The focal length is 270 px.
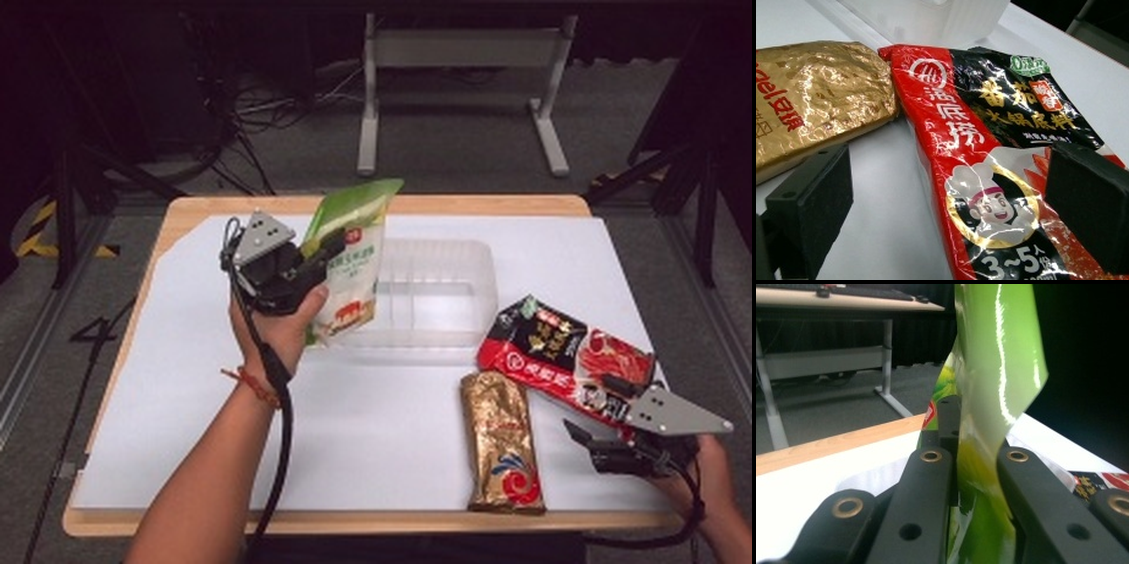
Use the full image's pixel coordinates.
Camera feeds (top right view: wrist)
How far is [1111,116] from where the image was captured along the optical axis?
0.916ft

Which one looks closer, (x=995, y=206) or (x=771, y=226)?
(x=771, y=226)

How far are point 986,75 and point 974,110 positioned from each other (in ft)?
0.143

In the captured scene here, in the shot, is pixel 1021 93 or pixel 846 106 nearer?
pixel 846 106

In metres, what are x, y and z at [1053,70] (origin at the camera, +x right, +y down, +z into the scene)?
(0.128, -0.081, 0.313)

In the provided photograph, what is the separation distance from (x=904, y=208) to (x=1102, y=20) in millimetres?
1818

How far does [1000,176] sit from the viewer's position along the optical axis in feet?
0.412

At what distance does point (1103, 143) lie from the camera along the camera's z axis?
19.4 cm

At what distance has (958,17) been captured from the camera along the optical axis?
0.230 m

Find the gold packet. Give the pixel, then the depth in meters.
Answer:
(760,108), 0.126 meters

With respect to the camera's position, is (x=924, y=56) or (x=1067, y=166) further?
(x=924, y=56)

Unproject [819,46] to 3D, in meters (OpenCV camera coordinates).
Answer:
(-0.081, -0.062, 0.171)

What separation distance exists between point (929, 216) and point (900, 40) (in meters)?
0.168

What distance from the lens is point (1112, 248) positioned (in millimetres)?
69

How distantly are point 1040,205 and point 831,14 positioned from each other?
26.0cm

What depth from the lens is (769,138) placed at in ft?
0.393

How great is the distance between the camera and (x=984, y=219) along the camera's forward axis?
0.111m

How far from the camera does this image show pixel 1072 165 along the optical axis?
3.29 inches
